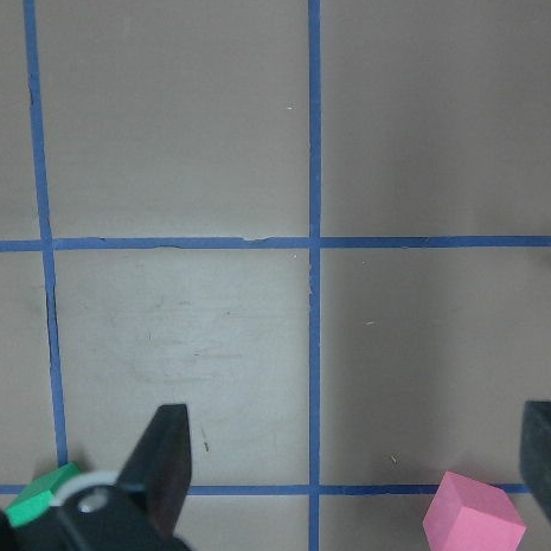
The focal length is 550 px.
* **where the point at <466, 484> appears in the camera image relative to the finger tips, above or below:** Below.
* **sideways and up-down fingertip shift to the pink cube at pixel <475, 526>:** Right 117 millimetres, then down 229 millimetres.
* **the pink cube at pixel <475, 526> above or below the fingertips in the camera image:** Below.
